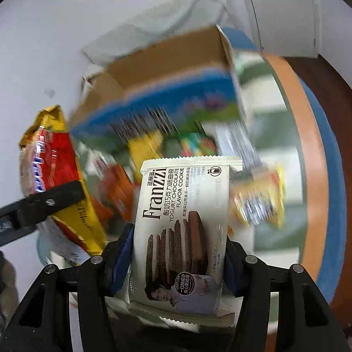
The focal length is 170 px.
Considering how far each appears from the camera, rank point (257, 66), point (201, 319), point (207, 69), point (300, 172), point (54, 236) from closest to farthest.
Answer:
1. point (201, 319)
2. point (54, 236)
3. point (300, 172)
4. point (257, 66)
5. point (207, 69)

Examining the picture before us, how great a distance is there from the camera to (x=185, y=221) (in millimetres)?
94

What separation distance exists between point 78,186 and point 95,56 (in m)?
1.929

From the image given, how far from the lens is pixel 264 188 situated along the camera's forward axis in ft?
0.644

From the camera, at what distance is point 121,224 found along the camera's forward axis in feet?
0.980

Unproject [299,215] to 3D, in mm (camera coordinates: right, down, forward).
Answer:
(164, 49, 172)

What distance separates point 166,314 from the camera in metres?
0.076

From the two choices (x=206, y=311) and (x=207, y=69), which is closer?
(x=206, y=311)

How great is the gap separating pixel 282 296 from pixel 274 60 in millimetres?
377

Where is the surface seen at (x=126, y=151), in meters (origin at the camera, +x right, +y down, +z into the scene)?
(-0.103, -0.051, 0.338)

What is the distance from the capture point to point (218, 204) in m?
0.093

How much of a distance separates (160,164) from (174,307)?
0.307 ft

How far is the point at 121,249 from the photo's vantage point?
0.282 feet

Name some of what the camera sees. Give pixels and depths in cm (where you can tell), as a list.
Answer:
- cookie pack [188, 217]: 9.4 cm
- box [163, 81]

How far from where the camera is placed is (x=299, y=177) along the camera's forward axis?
18.3 centimetres

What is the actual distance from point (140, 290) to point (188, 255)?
0.136 feet

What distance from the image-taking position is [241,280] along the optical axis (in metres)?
0.064

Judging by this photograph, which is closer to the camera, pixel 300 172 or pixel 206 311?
pixel 206 311
